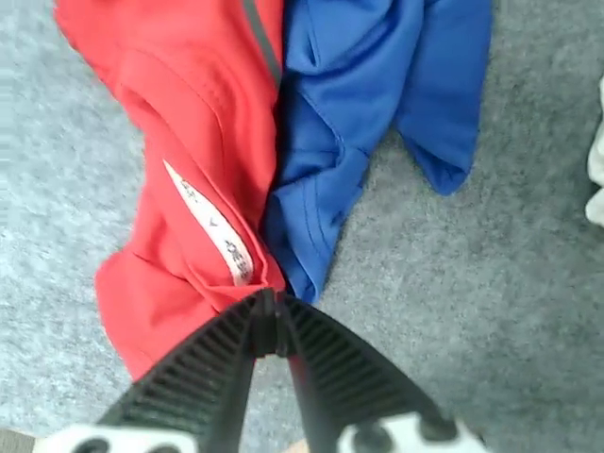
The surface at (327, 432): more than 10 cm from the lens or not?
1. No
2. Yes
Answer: 1
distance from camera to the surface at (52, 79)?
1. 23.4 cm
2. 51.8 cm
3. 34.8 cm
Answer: 1
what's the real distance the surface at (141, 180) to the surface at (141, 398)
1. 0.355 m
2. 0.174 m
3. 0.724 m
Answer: 2
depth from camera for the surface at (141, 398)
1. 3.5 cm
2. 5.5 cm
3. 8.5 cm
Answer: 3
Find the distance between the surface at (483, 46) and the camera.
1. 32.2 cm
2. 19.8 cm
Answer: 2
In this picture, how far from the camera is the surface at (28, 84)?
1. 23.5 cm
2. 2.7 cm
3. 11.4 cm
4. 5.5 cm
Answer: 1
